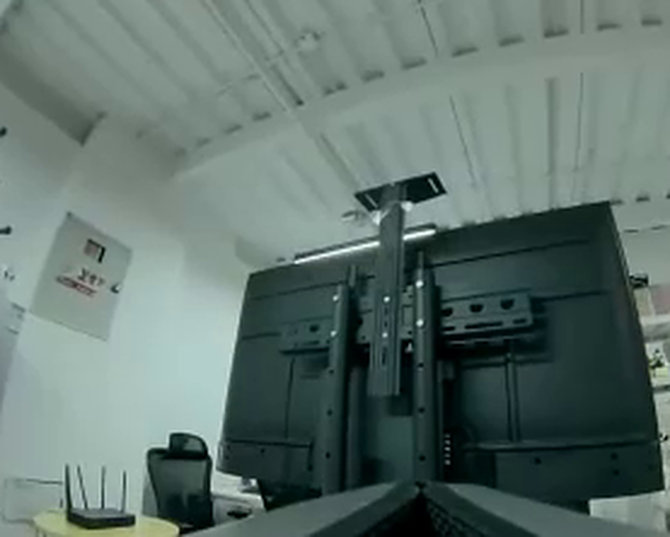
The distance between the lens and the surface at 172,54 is 1.84 meters.
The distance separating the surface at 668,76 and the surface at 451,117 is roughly 1.27 meters.
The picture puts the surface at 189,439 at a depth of 2.25 meters.
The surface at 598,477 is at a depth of 0.48 meters.
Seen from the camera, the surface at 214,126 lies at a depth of 2.30 meters.
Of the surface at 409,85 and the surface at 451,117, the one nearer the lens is the surface at 409,85.
